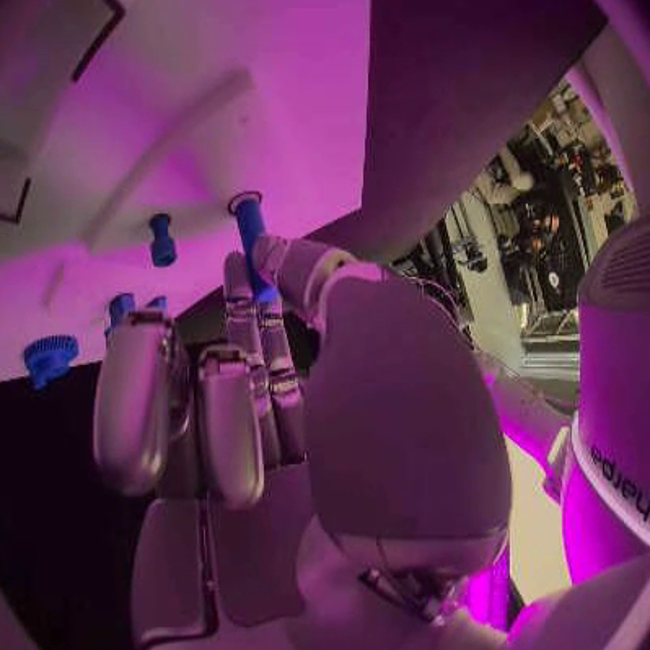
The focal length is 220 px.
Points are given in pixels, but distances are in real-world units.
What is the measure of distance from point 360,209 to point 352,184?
56mm

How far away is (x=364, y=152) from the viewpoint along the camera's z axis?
13.5 cm

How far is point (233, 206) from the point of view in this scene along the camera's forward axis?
119mm

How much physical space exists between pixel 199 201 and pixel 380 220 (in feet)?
0.784

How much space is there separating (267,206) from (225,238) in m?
0.040

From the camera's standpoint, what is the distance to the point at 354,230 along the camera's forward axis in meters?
0.277

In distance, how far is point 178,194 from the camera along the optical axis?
88 millimetres

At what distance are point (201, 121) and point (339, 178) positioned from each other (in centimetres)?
10.8

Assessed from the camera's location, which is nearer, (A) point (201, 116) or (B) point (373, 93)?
(A) point (201, 116)

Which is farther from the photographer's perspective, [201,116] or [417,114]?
[417,114]

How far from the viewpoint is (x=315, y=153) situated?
0.116 metres

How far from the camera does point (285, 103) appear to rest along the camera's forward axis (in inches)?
3.04

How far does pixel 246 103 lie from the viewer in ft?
0.225

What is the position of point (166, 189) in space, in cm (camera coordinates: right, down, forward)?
(-7.4, -5.2, 8.1)

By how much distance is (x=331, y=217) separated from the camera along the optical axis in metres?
0.209

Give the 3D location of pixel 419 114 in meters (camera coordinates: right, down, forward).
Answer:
(0.064, -0.114, 0.116)

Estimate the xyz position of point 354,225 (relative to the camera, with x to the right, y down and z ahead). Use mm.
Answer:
(36, -98, 260)

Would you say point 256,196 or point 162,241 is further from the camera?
point 256,196

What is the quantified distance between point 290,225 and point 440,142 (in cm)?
14.5

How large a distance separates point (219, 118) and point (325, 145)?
64mm

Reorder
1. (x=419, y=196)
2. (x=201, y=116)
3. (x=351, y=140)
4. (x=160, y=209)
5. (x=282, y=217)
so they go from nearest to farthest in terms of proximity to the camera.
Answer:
(x=201, y=116) → (x=160, y=209) → (x=351, y=140) → (x=282, y=217) → (x=419, y=196)

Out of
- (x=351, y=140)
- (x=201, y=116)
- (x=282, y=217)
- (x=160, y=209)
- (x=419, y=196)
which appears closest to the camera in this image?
(x=201, y=116)

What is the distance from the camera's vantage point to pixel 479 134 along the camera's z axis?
14.9cm
